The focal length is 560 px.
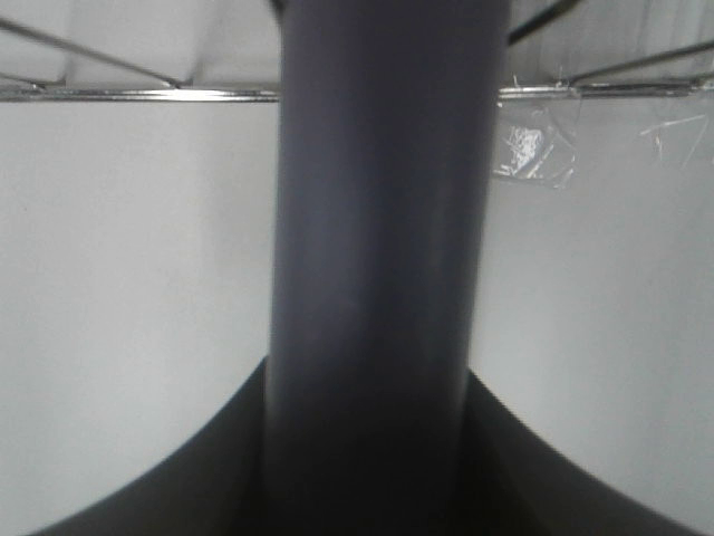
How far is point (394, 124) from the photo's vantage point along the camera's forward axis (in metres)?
0.070

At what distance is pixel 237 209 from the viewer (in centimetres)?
17.8

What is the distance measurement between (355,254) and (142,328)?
0.139m

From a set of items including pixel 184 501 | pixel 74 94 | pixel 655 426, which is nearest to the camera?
pixel 184 501

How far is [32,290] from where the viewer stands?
0.183 meters

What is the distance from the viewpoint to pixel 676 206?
0.180m

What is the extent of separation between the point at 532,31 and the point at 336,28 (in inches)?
4.56

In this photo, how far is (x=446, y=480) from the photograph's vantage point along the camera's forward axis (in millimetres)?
84

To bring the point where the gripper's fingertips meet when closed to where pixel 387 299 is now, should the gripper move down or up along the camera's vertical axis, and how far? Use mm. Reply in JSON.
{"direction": "up", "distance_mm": 25}

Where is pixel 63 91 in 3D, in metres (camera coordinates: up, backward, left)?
(0.047, -0.167, 0.087)

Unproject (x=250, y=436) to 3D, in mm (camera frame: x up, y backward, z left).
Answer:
(-28, -84, 16)

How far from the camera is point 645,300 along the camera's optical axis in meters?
0.188

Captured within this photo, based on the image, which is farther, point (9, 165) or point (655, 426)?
point (655, 426)

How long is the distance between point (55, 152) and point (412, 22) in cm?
14.3

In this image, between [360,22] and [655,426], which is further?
[655,426]

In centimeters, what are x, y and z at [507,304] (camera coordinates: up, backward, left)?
(-1.9, -18.8, -5.0)

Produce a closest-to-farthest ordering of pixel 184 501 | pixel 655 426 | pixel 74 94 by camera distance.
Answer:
1. pixel 184 501
2. pixel 74 94
3. pixel 655 426

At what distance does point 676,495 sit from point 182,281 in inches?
7.64

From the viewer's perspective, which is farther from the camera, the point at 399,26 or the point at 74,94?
the point at 74,94

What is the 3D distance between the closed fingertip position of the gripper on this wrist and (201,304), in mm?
84

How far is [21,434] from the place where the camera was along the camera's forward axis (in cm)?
19.7

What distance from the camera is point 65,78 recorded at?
0.546ft

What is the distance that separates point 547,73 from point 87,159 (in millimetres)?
142

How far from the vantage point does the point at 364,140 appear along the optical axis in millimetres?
70

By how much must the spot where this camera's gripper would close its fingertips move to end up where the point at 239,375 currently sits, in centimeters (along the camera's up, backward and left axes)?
(-1.2, -7.2, 4.1)

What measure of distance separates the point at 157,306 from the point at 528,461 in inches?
5.55

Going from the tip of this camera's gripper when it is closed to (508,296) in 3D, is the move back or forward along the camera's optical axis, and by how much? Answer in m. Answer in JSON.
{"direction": "forward", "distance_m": 0.067}
